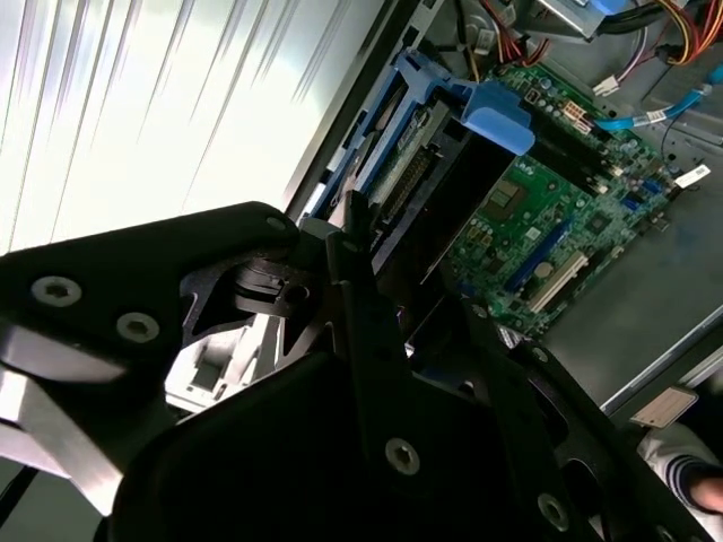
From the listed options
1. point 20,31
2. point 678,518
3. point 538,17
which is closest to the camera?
point 678,518

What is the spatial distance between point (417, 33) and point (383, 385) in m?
0.232

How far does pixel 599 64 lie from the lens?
40.5 cm

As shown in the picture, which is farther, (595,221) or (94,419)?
(595,221)

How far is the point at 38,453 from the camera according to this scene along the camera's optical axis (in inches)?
3.00

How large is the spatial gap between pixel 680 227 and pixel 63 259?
52.0 cm

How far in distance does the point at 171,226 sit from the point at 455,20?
0.381m

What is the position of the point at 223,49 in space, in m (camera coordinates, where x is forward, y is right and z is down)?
(0.405, -0.125, -0.201)

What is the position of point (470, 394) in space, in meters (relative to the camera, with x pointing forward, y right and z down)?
(0.096, 0.024, 0.027)

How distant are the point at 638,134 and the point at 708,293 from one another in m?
0.165

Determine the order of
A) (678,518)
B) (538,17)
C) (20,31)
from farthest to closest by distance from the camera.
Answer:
1. (20,31)
2. (538,17)
3. (678,518)

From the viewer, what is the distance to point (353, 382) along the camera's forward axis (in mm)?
76

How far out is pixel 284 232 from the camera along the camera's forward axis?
108 millimetres

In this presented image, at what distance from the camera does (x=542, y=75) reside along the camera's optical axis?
401mm

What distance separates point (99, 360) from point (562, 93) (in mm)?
446

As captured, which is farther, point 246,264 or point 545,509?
point 246,264

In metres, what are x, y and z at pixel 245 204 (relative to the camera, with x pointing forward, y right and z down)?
(0.109, -0.028, -0.016)

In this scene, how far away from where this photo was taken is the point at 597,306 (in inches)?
19.32

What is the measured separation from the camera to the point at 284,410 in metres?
0.072

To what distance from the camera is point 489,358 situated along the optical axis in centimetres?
10.1

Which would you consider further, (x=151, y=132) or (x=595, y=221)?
(x=595, y=221)

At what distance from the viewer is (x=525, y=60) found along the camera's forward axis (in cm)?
37.2

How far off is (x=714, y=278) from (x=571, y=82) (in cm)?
21.3
